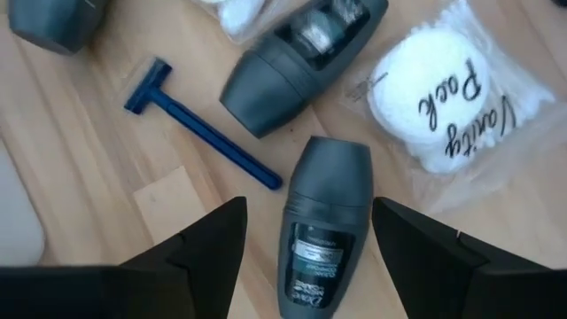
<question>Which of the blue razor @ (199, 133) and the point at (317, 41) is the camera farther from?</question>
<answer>blue razor @ (199, 133)</answer>
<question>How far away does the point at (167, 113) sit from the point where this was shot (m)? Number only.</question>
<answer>0.178</answer>
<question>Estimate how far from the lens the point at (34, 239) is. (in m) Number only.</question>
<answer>0.189</answer>
